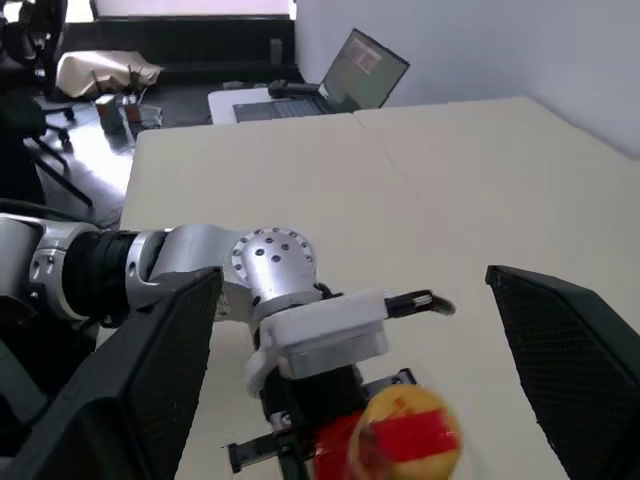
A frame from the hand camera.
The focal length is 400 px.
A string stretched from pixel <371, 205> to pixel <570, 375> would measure 0.45m.
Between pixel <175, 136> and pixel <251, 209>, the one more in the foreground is pixel <251, 209>.
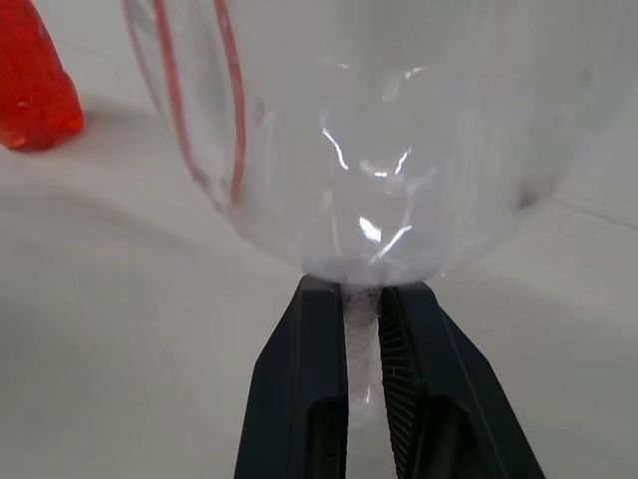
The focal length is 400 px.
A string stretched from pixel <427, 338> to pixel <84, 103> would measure 0.30m.
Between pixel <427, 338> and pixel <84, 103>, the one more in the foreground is pixel <427, 338>.
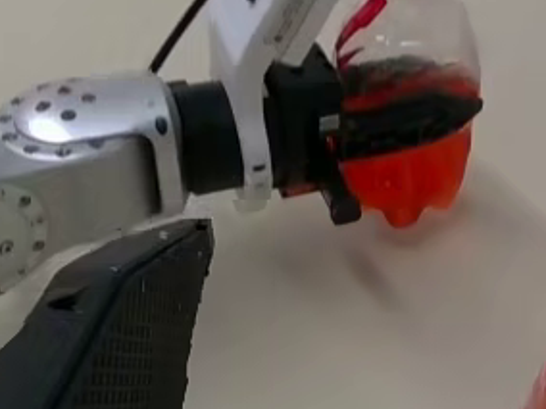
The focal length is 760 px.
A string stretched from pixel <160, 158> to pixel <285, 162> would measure 0.05m.
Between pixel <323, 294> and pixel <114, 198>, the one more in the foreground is pixel <114, 198>.
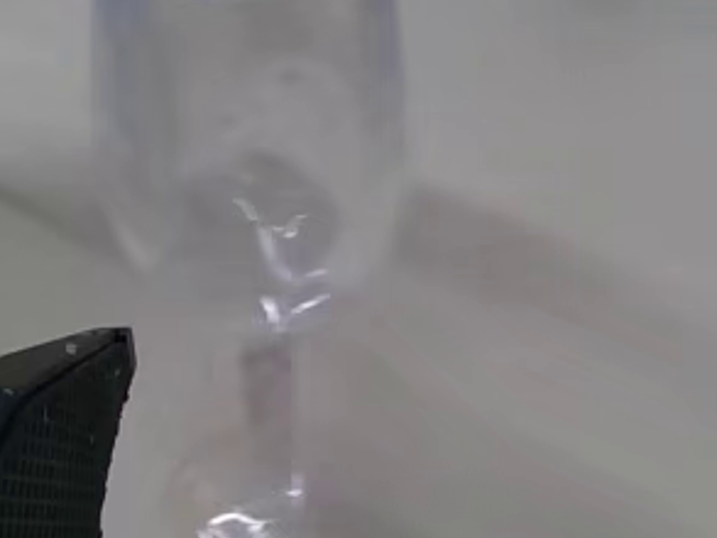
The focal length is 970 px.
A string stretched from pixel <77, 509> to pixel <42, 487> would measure 0.01m.
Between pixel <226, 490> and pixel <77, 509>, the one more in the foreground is pixel <77, 509>.
